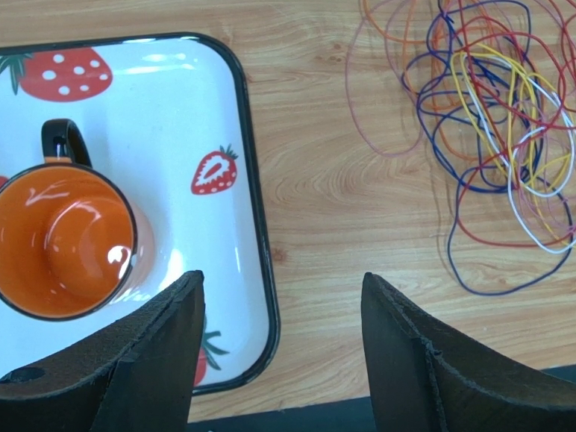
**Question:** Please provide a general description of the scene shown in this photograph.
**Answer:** The photograph looks down on a wooden surface, with a fruit-patterned tray at the left holding a drinking vessel. A loose heap of thin, multicoloured strands lies at the upper right. Two dark gripper fingers extend into view from the bottom edge.

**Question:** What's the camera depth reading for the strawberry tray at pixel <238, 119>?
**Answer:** 37.0 cm.

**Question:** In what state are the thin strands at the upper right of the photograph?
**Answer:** Loose and tangled.

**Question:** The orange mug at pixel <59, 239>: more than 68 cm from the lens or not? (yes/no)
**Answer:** No.

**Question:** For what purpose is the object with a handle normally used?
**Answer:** Drinking beverages.

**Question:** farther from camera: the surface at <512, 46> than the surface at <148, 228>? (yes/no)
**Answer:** Yes.

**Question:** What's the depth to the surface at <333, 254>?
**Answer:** 37.9 cm.

